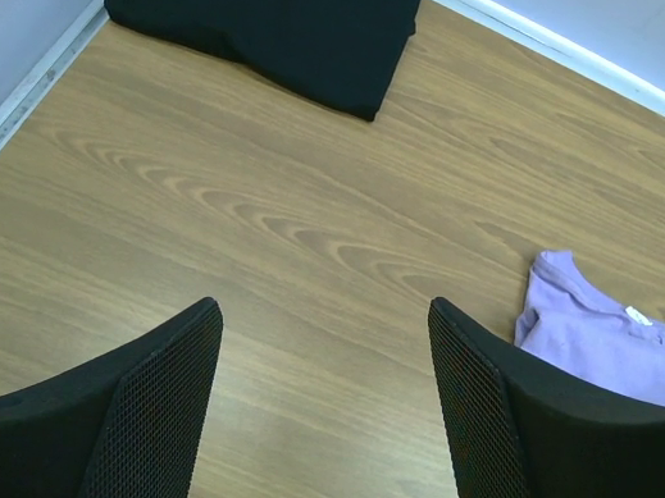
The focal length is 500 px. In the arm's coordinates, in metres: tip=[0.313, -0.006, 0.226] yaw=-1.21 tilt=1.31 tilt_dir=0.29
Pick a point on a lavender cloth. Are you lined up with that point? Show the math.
Lavender cloth: pixel (593, 337)
Spot straight below the gripper: (255, 396)
Error right in the image ≈ 0.270 m
Error up in the image ≈ 0.051 m
Image right, in the arm's axes = (cos(yaw), sin(yaw)) = (cos(-1.21), sin(-1.21)) = (0.353, -0.936)
Image up, in the arm's axes = (-sin(yaw), cos(yaw)) = (0.936, 0.353)
Move = error right × image right + error up × image up = 0.270 × (0.353, -0.936) + 0.051 × (0.936, 0.353) = (0.143, -0.235) m
New position = tip + move = (0.313, -0.006) + (0.143, -0.235) = (0.456, -0.241) m
Length of the move = √(0.143² + (-0.235)²) = 0.275 m
Lined up (within 0.02 m)? 0.275 ≥ 0.02, so no
